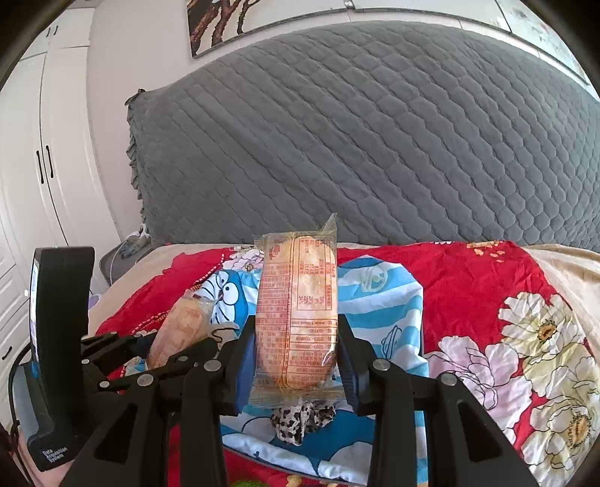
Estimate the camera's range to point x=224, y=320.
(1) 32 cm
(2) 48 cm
1
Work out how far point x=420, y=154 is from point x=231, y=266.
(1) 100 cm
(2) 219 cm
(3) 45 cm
3
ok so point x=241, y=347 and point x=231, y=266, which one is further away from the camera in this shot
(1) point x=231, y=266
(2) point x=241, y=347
1
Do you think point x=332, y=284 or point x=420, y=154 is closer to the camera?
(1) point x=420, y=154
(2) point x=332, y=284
2
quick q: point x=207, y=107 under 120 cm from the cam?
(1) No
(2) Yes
2
